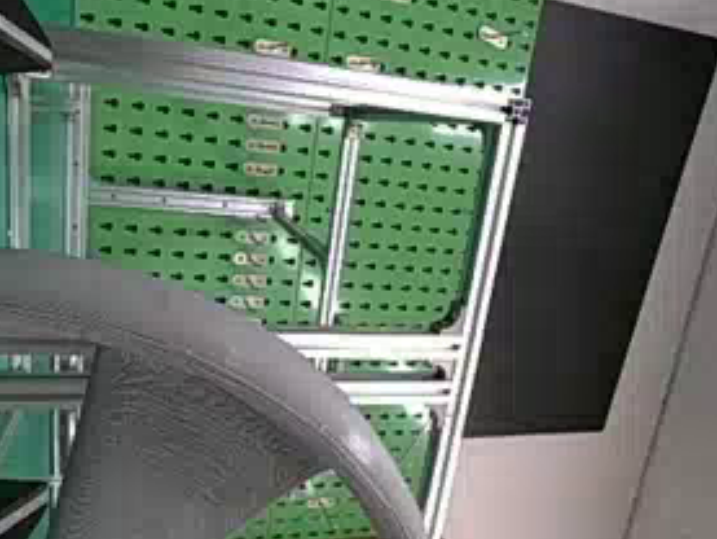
The distance of the surface at x=301, y=3 from the surface at x=713, y=348 is about 1.65 meters.
The camera depth at the surface at x=288, y=141 is 1.20 meters.
The distance from the surface at x=609, y=193 to the surface at x=542, y=314 is 0.39 meters.
Of the surface at x=713, y=348 and the surface at x=301, y=3, the camera is closer to the surface at x=301, y=3.
